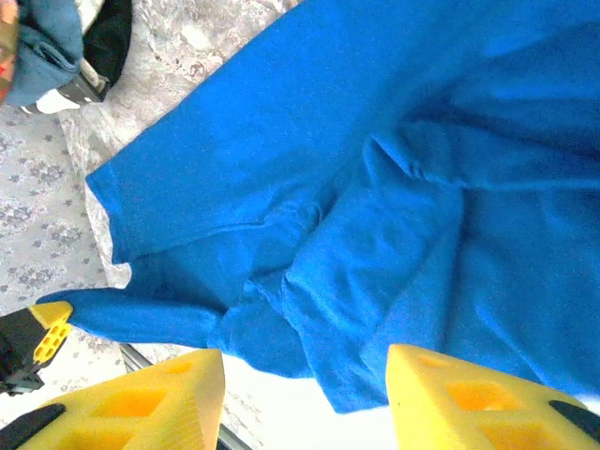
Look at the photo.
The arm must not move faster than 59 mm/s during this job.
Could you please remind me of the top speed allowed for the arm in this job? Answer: The arm's top speed for this job is 59 mm/s.
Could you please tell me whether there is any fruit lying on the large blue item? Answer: No, there isn't.
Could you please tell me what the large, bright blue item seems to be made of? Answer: It seems to be made of soft fabric.
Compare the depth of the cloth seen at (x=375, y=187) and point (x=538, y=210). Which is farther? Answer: the cloth seen at (x=375, y=187)
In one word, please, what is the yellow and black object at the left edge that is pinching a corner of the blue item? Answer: Gripper
